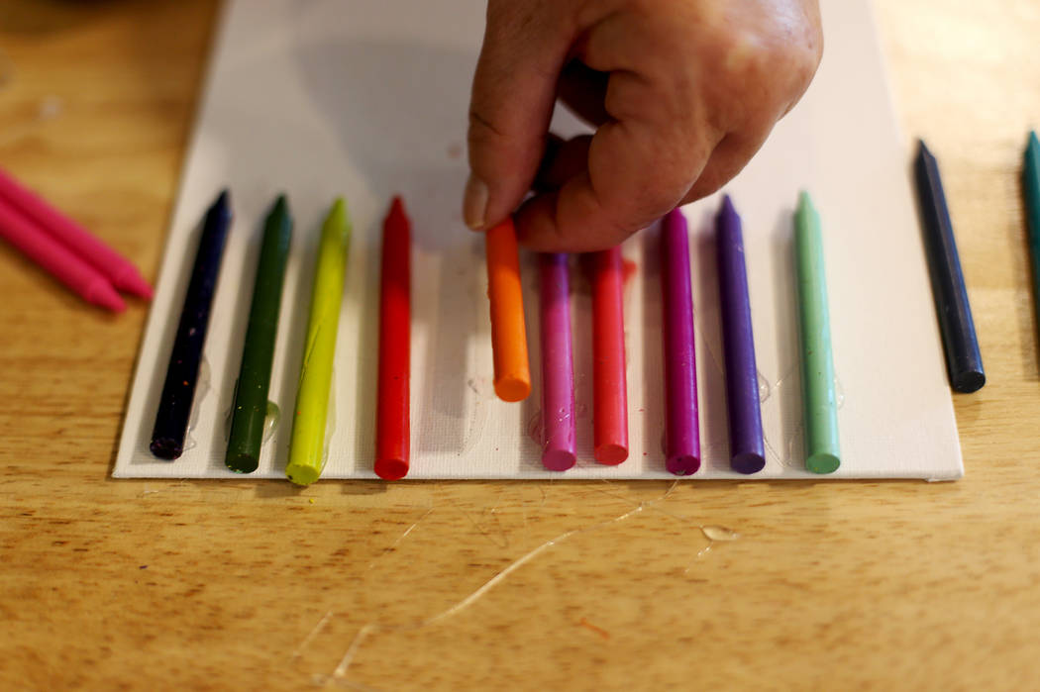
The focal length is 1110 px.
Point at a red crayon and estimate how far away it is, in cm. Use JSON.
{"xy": [394, 346], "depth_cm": 28.8}
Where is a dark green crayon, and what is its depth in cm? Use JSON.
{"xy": [260, 344], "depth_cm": 29.1}
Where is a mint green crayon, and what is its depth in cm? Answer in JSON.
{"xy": [815, 344], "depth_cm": 28.5}
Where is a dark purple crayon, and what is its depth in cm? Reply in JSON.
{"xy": [739, 345], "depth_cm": 28.4}
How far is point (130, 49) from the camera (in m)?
0.373
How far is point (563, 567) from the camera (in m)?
0.264
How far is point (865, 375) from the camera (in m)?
0.286
